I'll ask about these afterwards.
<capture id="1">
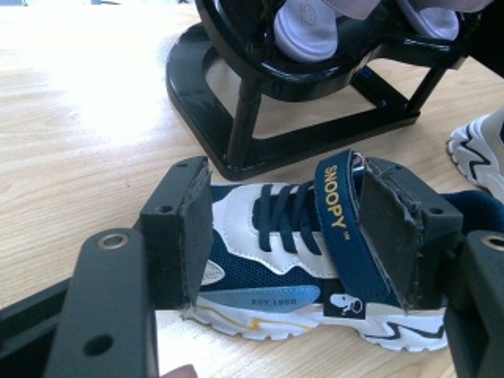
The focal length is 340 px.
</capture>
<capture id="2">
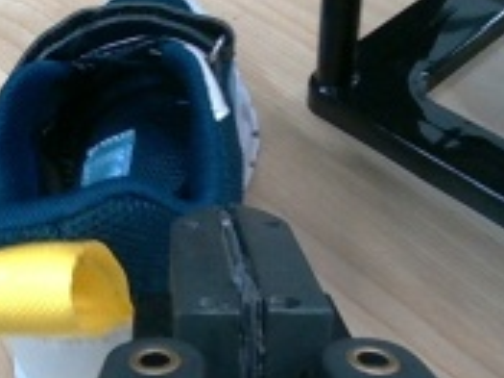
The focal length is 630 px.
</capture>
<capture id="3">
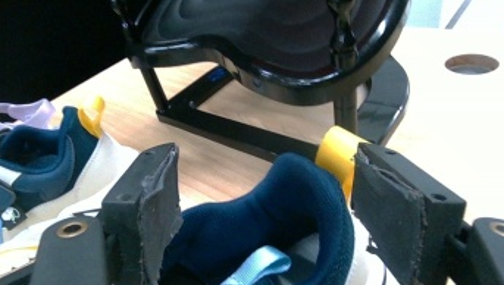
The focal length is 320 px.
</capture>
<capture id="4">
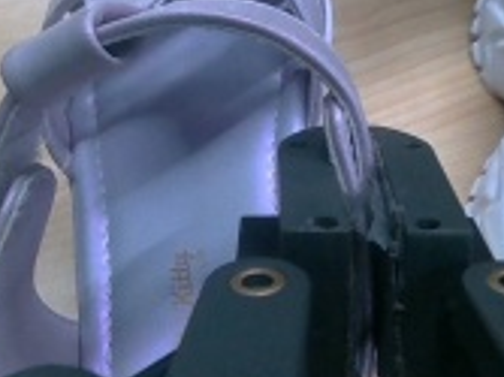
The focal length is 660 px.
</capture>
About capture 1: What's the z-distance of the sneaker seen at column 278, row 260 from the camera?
18.5 cm
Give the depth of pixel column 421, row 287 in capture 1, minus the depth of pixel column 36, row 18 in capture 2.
-28.2 cm
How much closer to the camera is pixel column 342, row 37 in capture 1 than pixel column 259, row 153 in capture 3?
6.2 cm
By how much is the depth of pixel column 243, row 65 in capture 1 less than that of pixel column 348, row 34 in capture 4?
8.0 cm
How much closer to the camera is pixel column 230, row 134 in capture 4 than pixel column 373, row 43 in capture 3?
7.1 cm
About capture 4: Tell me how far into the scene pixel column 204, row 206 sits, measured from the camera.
12.6 cm
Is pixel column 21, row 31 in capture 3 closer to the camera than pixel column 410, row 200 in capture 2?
no
